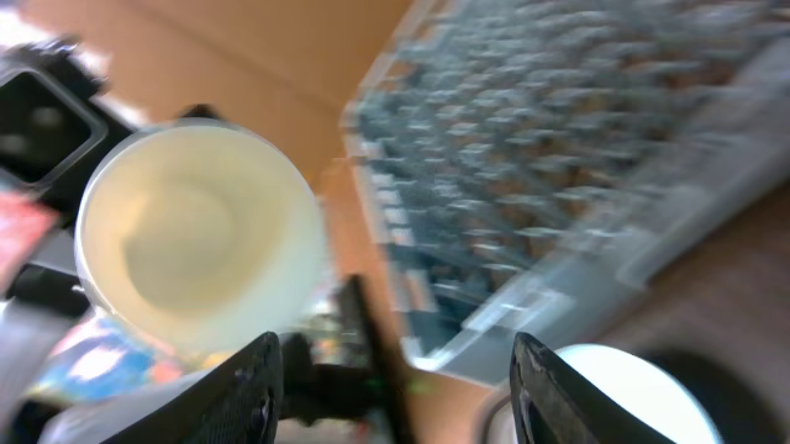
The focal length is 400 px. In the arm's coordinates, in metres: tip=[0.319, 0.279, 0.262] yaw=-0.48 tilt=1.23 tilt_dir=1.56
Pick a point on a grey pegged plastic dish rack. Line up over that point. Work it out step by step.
Grey pegged plastic dish rack: at (558, 160)
Where the gripper would land: (758, 433)
Offset right in the picture ≈ -0.066 m
Offset up in the picture ≈ 0.250 m
Picture right, in the arm's axes = (cos(yaw), sin(yaw)) = (cos(-0.48), sin(-0.48)) = (0.887, -0.462)
Picture up, in the arm's axes = (-sin(yaw), cos(yaw)) = (0.462, 0.887)
Move = offset right × picture right + offset up × picture up = -0.066 × (0.887, -0.462) + 0.250 × (0.462, 0.887) = (0.057, 0.252) m
New position = tip + move = (0.319, 0.279) + (0.057, 0.252) = (0.376, 0.531) m
Length of the move = √(0.057² + 0.252²) = 0.258 m
Lined up already (within 0.02 m)? 0.258 ≥ 0.02, so no
